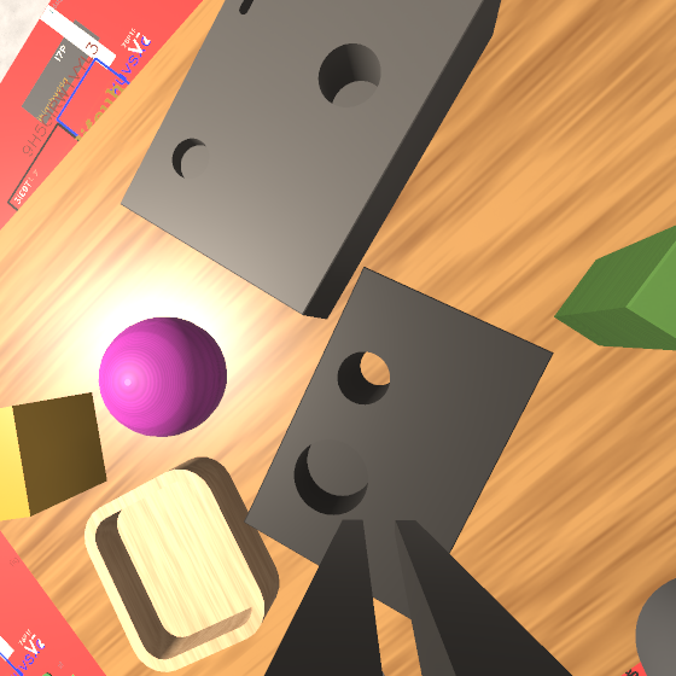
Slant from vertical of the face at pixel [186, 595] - 90 deg
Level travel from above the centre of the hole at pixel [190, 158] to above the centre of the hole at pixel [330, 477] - 14 centimeters
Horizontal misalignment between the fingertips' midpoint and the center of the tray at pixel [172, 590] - 12 centimeters
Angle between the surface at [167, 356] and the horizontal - 38 deg
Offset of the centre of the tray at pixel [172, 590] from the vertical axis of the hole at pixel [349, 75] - 24 centimeters
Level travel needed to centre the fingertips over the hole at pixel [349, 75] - 16 centimeters
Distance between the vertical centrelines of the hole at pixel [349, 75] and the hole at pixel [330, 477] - 15 centimeters
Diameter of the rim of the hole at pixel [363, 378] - 2 centimeters
